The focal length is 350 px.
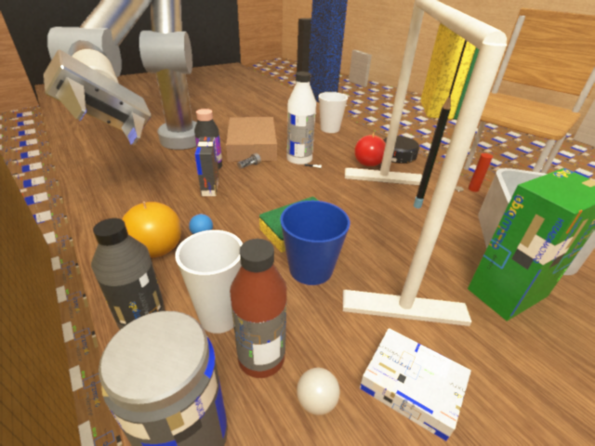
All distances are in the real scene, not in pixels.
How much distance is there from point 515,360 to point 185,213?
1.730ft

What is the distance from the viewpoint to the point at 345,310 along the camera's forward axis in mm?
454

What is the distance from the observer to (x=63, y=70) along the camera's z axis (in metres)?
0.443

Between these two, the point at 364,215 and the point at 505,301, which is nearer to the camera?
the point at 505,301

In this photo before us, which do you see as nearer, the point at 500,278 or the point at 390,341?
the point at 390,341

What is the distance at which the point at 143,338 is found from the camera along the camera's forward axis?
0.253m

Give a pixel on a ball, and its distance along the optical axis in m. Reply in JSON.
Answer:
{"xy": [318, 391], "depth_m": 0.331}

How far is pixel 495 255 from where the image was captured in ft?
1.450

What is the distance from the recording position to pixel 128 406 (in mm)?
221

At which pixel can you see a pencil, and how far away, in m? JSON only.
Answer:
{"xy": [433, 151], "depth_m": 0.396}

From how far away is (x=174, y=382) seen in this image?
0.228 meters

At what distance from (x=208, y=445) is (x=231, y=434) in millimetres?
54

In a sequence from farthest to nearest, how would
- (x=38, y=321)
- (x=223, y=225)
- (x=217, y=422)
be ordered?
(x=38, y=321), (x=223, y=225), (x=217, y=422)

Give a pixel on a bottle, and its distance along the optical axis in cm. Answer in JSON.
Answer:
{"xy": [301, 121], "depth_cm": 71.9}

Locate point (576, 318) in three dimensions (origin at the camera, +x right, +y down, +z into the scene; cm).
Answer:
(36.8, 12.6, 46.2)

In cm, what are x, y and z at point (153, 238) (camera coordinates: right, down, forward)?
(-19.6, 2.1, 48.0)

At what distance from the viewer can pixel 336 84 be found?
1.802m

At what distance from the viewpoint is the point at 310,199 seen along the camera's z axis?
61.0 centimetres

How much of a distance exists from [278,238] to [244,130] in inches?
14.80

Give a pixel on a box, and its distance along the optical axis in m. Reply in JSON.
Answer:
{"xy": [207, 166], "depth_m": 0.624}

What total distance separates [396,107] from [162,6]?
19.81 inches
